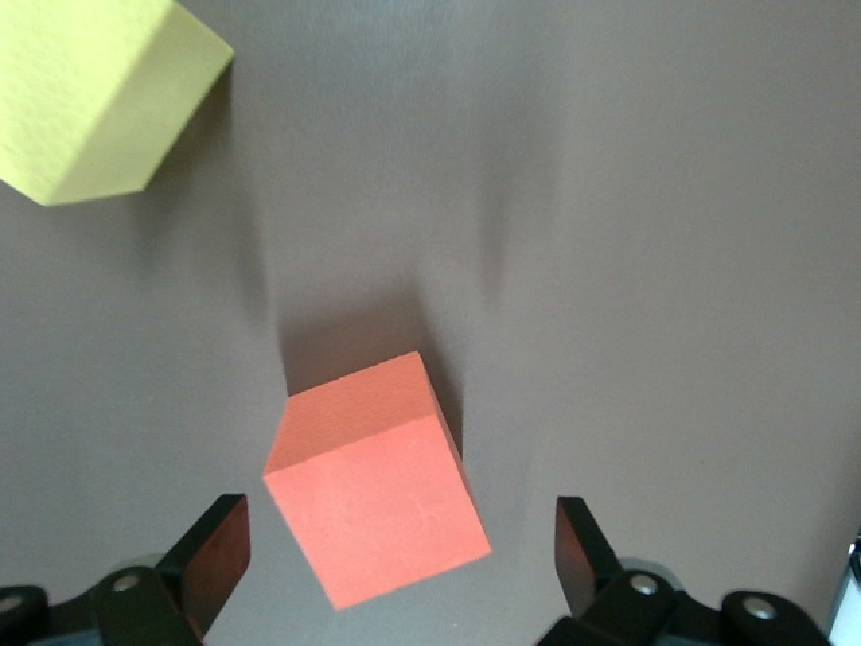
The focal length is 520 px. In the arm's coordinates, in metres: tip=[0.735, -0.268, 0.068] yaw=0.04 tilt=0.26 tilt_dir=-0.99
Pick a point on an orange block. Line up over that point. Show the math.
Orange block: pixel (380, 483)
Where the gripper would land: (399, 503)
Offset right in the image: about -0.006 m
Offset up in the image: about 0.008 m
Image right, in the arm's axes = (cos(yaw), sin(yaw)) = (cos(0.04), sin(0.04)) = (0.999, 0.040)
Image up, in the arm's axes = (-sin(yaw), cos(yaw)) = (-0.040, 0.999)
Move = offset right * image right + offset up * image up = -0.006 * (0.999, 0.040) + 0.008 * (-0.040, 0.999) = (-0.006, 0.008) m
Goal = tip + move = (0.735, -0.268) + (-0.006, 0.008) = (0.729, -0.260) m
Distance to move = sqrt((-0.006)^2 + 0.008^2) = 0.010 m
Lined up to begin with (within 0.02 m)? 0.010 < 0.02, so yes
